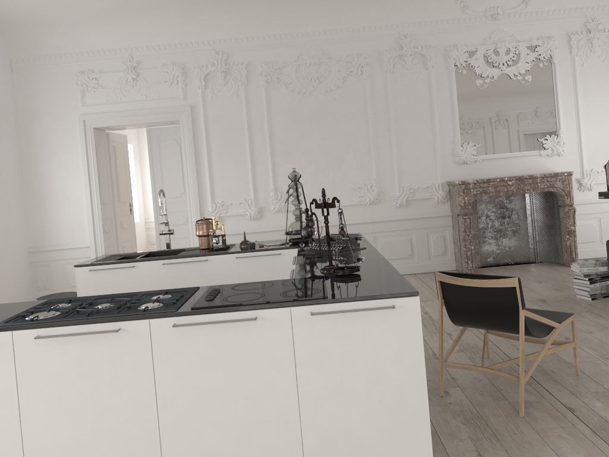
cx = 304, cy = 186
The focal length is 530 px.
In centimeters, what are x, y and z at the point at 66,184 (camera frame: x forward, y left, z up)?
(733, 332, 3)

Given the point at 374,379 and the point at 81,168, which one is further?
the point at 81,168

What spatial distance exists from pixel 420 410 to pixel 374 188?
5.04 meters

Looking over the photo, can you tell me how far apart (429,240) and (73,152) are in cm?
510

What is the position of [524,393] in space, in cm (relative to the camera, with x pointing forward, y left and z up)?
(296, -124, -116)

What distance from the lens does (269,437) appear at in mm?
2348

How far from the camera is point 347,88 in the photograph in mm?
7286

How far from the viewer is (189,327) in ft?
7.69

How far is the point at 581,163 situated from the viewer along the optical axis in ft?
23.8

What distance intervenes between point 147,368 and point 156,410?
20 centimetres

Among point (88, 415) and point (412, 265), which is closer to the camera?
point (88, 415)

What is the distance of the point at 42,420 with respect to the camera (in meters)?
2.35

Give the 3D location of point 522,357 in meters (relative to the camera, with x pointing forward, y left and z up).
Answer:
(2.97, -1.23, -0.97)

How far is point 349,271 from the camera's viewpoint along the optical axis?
9.34 feet

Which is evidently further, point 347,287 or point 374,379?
point 347,287

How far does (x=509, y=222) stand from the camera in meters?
7.40

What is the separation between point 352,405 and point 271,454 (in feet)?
1.39

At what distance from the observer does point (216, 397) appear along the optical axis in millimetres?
2347

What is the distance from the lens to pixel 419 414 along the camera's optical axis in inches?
92.2

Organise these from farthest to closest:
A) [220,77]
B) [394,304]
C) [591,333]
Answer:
[220,77], [591,333], [394,304]

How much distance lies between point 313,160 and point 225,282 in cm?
323

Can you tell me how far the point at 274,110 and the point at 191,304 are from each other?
16.7 ft

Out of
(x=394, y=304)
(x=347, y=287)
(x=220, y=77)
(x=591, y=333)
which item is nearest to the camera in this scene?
(x=394, y=304)
